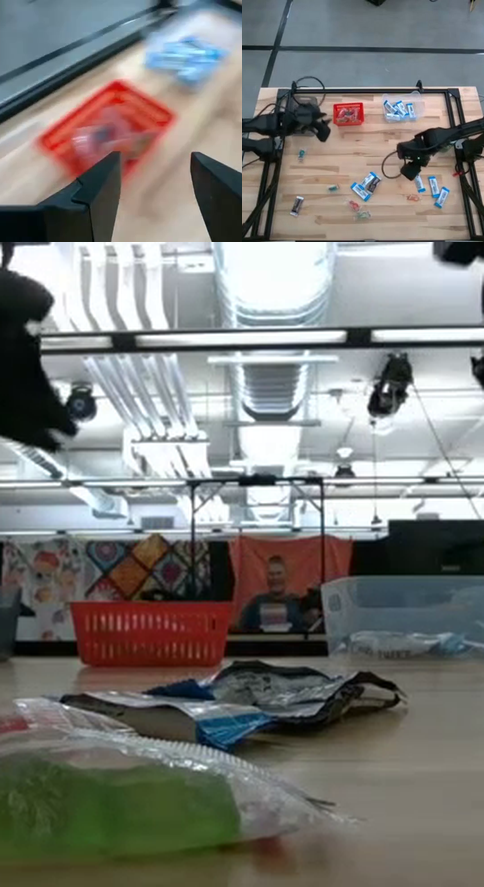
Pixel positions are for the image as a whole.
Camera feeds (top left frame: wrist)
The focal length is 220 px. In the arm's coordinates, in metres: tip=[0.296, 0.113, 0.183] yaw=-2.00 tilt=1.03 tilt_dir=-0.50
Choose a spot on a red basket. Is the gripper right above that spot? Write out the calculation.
Red basket: pixel (111, 131)
Where the gripper would land: (127, 239)
Gap right in the image ≈ -0.028 m
Gap up in the image ≈ 0.126 m
Image right, in the arm's axes = (cos(yaw), sin(yaw)) = (cos(-2.00), sin(-2.00)) = (-0.416, -0.909)
Image up, in the arm's axes = (-sin(yaw), cos(yaw)) = (0.909, -0.416)
Move = gap right * image right + gap up * image up = -0.028 * (-0.416, -0.909) + 0.126 * (0.909, -0.416) = (0.126, -0.027) m
Goal = tip + move = (0.296, 0.113) + (0.126, -0.027) = (0.422, 0.086) m
Length of the move = sqrt(0.126^2 + (-0.027)^2) = 0.129 m
Lined up (within 0.02 m)? 0.129 >= 0.02, so no
